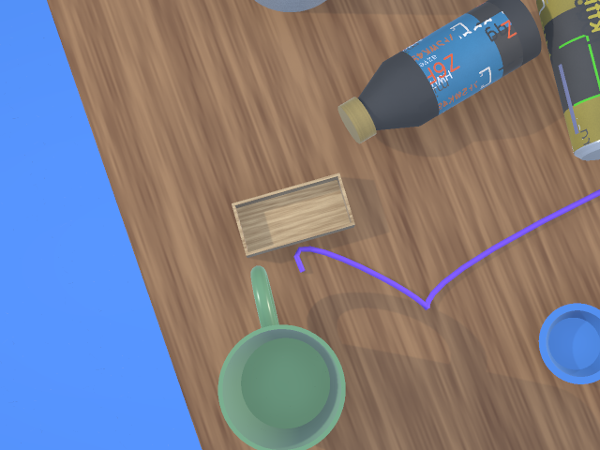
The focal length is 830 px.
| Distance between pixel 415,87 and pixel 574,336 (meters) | 0.205 |
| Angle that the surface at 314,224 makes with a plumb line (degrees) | 90 |
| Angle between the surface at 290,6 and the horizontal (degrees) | 84 |
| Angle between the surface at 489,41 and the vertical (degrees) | 79 |
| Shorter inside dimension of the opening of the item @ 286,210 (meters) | 0.034 |
